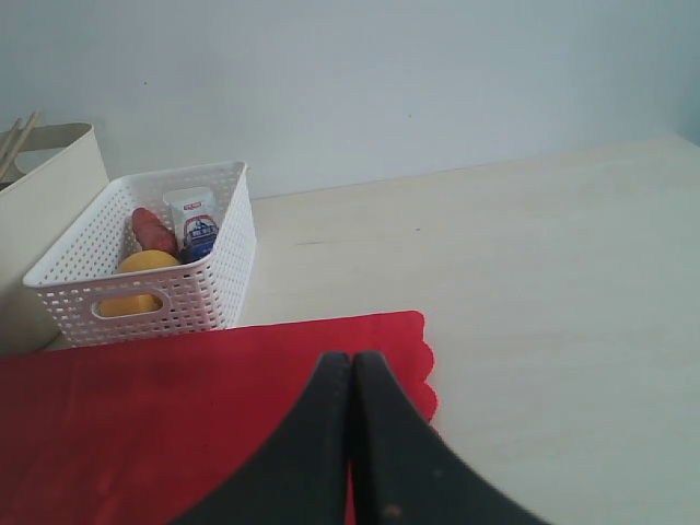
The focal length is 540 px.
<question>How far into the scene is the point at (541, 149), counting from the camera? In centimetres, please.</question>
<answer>67.6 centimetres</answer>
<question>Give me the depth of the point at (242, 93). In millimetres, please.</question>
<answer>628 millimetres</answer>
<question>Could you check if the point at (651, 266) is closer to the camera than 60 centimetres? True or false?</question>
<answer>True</answer>
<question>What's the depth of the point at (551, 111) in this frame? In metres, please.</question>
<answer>0.651 metres</answer>
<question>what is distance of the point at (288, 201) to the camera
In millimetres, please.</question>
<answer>673 millimetres</answer>
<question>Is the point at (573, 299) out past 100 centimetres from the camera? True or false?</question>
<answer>False</answer>
